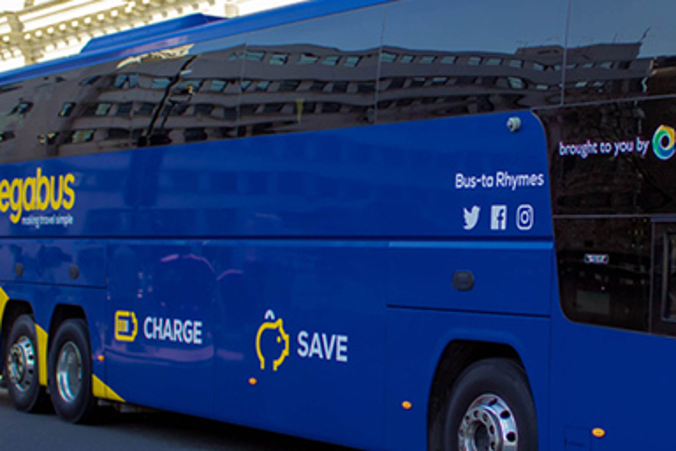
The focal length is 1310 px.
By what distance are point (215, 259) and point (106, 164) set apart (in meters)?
2.39

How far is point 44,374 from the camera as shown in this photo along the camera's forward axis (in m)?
15.0

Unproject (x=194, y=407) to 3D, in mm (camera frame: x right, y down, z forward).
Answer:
(-1346, 1710, 12345)

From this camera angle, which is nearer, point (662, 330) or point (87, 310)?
point (662, 330)

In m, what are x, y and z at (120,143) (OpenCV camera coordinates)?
(-2.24, -0.84, 13.56)

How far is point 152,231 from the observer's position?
12992mm

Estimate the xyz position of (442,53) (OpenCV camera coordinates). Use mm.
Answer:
(758, -1241, 9494)

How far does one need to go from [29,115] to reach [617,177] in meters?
9.22

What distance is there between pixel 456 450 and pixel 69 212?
21.9 feet

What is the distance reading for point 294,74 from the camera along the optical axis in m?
11.1

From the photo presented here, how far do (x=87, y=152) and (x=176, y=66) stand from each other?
6.11ft

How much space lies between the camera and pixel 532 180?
28.1ft

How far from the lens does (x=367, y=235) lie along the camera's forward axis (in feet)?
33.1

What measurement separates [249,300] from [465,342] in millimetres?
2797

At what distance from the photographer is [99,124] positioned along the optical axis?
46.1ft

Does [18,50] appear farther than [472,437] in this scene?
Yes

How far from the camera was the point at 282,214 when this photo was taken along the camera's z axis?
11080mm

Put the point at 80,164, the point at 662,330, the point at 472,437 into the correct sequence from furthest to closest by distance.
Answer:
the point at 80,164 > the point at 472,437 > the point at 662,330

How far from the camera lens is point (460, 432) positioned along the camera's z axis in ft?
30.1

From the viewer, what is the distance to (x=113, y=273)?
45.0 ft

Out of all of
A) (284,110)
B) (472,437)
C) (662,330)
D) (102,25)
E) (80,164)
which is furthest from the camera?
(102,25)

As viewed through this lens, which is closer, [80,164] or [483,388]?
[483,388]

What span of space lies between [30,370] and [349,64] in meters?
6.90
